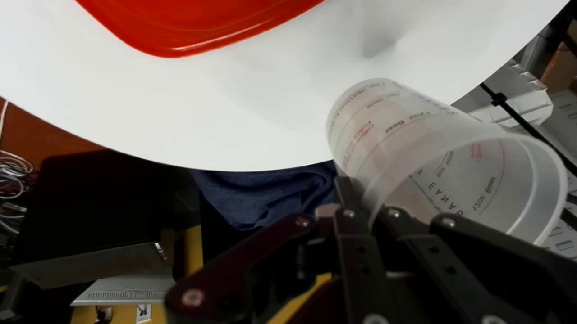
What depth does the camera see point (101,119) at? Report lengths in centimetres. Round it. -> About 36 centimetres.
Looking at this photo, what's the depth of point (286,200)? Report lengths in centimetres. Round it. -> 66 centimetres from the camera.
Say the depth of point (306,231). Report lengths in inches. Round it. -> Its depth is about 5 inches.
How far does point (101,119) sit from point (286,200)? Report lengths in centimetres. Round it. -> About 38 centimetres, straight-line.
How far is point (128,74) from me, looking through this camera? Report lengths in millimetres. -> 322 millimetres from the camera.
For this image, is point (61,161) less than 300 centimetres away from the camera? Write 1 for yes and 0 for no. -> 1
